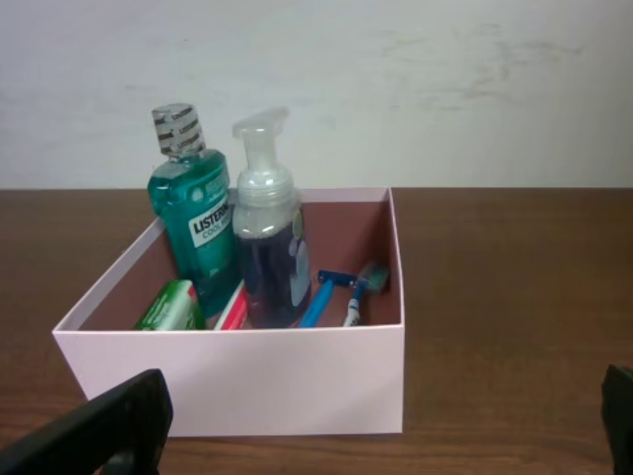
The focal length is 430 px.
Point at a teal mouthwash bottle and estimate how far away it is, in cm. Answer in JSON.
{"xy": [189, 180], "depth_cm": 31.9}
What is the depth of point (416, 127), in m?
0.587
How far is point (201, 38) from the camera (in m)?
0.539
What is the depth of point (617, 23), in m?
0.514
